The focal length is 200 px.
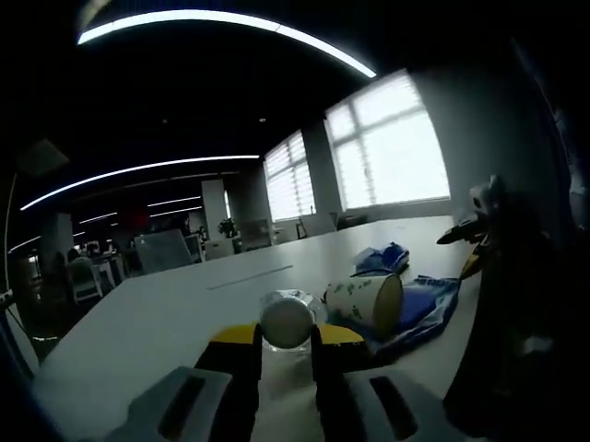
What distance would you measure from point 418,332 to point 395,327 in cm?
3.3

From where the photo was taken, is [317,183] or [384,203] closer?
[384,203]

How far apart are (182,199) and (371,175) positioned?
4.376m

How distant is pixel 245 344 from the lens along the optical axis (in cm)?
7.9

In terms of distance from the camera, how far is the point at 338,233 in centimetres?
137.1

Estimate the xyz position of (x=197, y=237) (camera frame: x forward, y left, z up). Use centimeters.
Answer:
(269.5, 140.8, -4.4)

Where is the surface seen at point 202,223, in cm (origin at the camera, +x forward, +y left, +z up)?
(492.4, 242.8, 29.6)

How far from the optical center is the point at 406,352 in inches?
6.44

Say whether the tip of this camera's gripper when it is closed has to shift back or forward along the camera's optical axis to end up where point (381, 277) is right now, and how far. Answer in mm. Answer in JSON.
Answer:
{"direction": "forward", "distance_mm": 78}

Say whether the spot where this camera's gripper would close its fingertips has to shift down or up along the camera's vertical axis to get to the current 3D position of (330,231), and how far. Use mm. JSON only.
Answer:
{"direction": "up", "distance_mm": 81}

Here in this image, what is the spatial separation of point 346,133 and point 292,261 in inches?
115.46

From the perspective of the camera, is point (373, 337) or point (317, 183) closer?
point (373, 337)

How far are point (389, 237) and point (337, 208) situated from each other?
2.528 metres

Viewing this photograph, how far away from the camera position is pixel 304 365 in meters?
0.189

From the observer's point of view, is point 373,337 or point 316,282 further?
point 316,282

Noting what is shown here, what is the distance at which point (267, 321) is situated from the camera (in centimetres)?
9.8

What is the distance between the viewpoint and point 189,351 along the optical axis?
22.6cm

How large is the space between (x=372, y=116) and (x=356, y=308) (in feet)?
10.008

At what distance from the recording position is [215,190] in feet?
16.304

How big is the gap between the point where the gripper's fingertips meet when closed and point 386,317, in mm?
138

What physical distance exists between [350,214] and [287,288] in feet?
9.569

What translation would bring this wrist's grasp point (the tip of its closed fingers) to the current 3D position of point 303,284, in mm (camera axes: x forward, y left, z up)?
(351, -32, -73)

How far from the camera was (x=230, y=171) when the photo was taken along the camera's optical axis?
17.155 ft

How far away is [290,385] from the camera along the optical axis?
15.8 cm

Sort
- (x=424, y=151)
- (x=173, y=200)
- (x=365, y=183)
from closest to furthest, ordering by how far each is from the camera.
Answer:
(x=424, y=151) → (x=365, y=183) → (x=173, y=200)

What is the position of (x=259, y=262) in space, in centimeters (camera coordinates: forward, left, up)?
(83.2, 14.0, -12.4)

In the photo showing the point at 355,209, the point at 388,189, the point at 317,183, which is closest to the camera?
the point at 388,189
